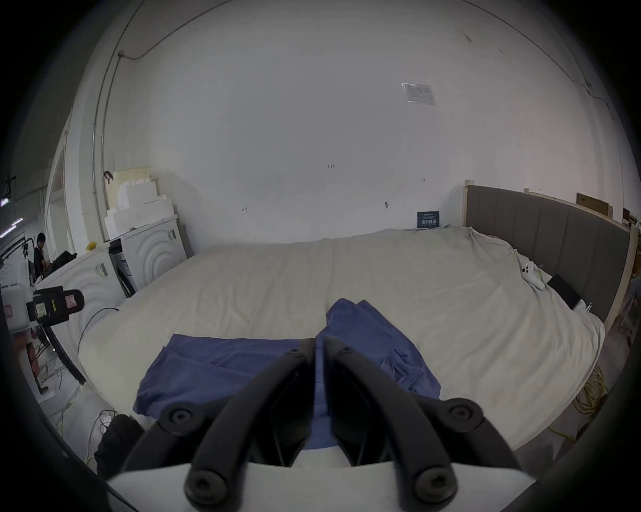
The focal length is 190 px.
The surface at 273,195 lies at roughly 123.1 cm from the camera.
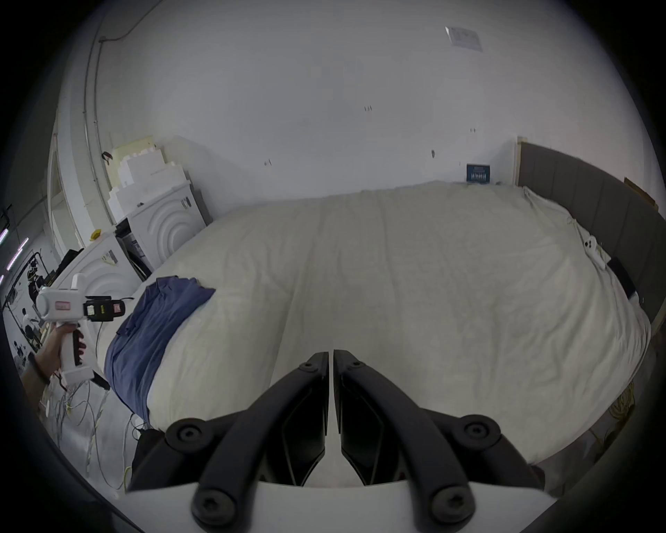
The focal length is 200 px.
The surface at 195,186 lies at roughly 120.8 cm from the camera.
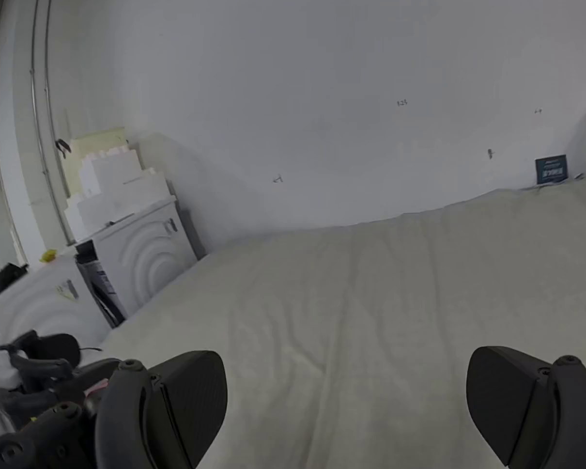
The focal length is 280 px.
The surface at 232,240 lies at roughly 149.7 cm from the camera.
